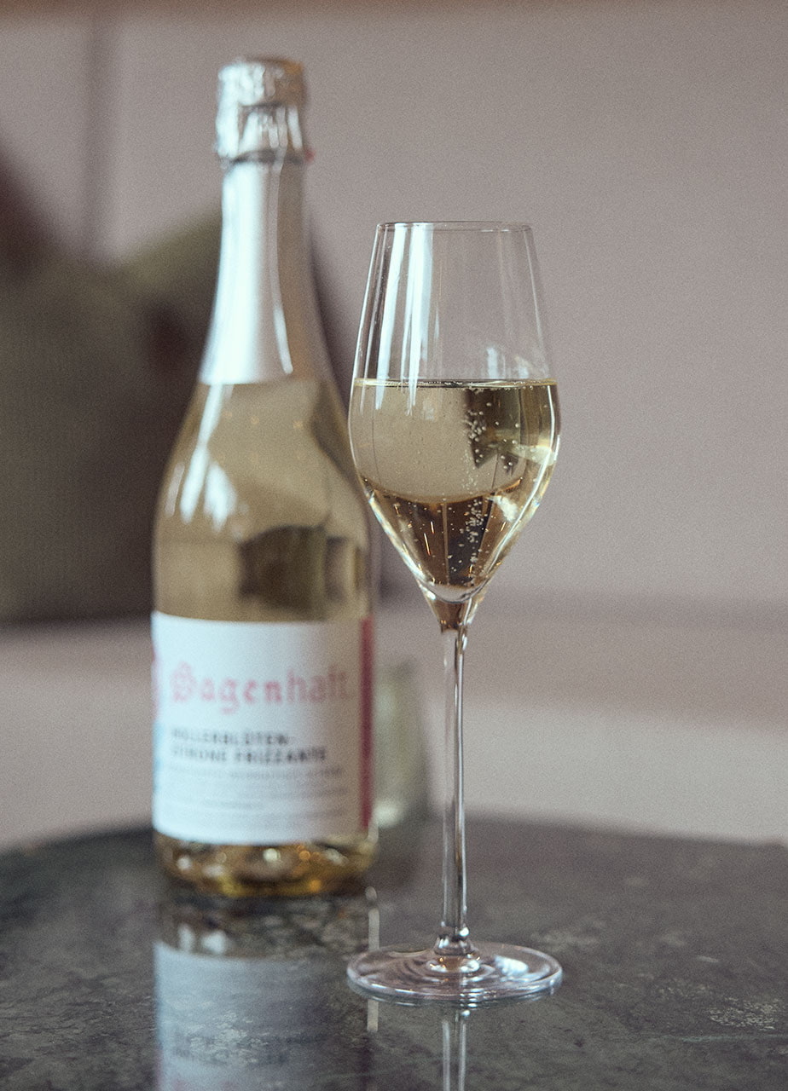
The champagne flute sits 27.8 inches from the camera.
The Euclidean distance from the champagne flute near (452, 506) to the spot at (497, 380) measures 1.6 inches.
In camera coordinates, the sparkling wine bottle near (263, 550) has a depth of 33.9 inches.
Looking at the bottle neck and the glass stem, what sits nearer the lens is the glass stem.
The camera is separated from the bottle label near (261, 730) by 31.5 inches.
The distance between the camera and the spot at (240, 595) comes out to 34.2 inches.
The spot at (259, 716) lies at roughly 31.5 inches from the camera.
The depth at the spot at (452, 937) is 28.1 inches.
